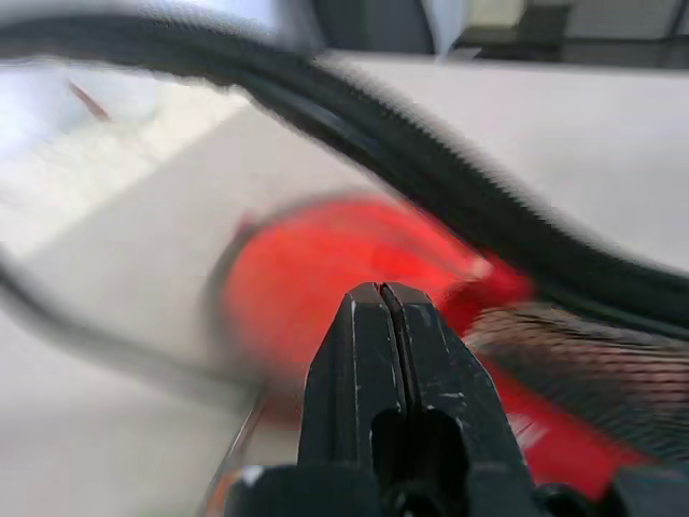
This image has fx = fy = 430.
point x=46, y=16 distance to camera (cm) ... 10.4
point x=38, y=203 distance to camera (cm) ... 40.0
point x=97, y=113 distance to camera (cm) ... 51.1
